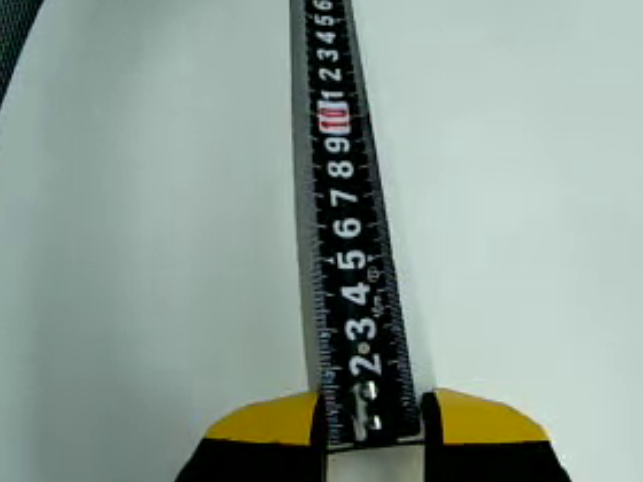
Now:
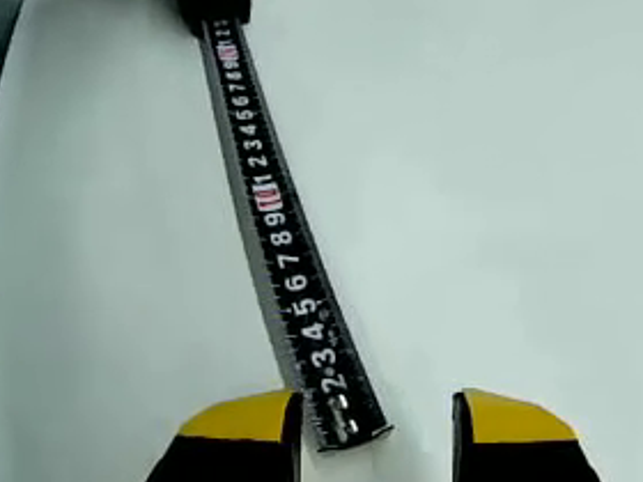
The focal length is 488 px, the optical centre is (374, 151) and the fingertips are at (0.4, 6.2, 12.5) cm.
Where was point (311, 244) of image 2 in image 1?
[375, 183]
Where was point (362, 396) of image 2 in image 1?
[397, 389]
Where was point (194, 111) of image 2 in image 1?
[269, 15]
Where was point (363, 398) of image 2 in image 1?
[399, 391]
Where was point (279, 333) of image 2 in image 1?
[312, 287]
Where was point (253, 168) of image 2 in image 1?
[323, 81]
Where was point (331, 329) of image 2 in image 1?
[378, 295]
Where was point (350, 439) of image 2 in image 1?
[369, 439]
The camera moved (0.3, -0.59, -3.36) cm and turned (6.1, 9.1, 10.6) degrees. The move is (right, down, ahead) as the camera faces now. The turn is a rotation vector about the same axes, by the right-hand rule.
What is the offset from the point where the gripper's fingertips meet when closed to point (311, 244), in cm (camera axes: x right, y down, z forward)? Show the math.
Same point in image 1: (375, 183)
Lens distortion: small
With the camera's turn undone = (375, 183) rotated by (-6.1, -9.1, -10.6) degrees = (308, 243)
Disparity in x = 308 − 311 = -3 px, too small to triangulate
Depth ≈ 18.4 cm
Right of the camera = (x − centre x) × depth ÷ focal length = (311 − 374) × 18.4 ÷ 488 = -2.4 cm
Down from the camera = (y − centre y) × depth ÷ focal length = (244 − 151) × 18.4 ÷ 488 = 3.5 cm
Offset = (right, down, depth) − fingertips = (-2.4, 3.5, 18.4) − (0.4, 6.2, 12.5) = (-2.8, -2.7, 5.9) cm
Between the fingers? no
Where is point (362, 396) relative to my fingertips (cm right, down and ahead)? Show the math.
Same point in image 1: (397, 389)
Lens distortion: too large to triangulate
Depth ≈ 14.7 cm
Right of the camera ≈ -0.4 cm
Down from the camera ≈ 8.1 cm
Offset = (right, down, depth) − fingertips = (-0.4, 8.1, 14.7) − (0.4, 6.2, 12.5) = (-0.8, 1.9, 2.2) cm
Between the fingers? no
